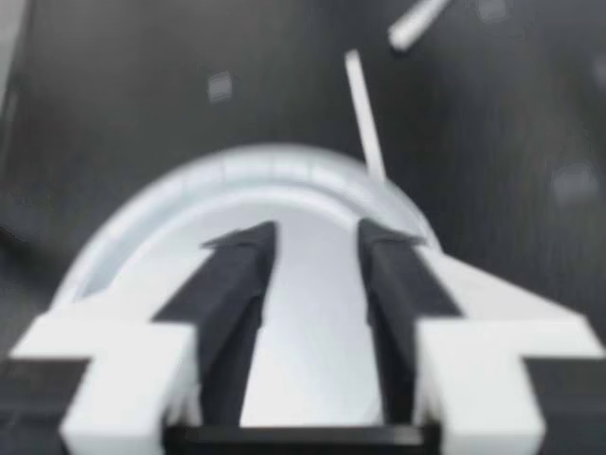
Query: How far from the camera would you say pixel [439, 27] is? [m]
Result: Close to 0.45 m.
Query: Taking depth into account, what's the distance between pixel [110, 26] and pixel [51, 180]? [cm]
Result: My estimate is 19 cm.
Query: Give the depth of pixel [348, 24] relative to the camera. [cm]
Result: Maybe 48 cm.
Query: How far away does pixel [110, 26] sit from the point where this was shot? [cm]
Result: 58 cm or so.
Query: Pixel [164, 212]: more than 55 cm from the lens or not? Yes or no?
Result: no
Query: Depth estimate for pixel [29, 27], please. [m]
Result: Depth: 0.62 m.
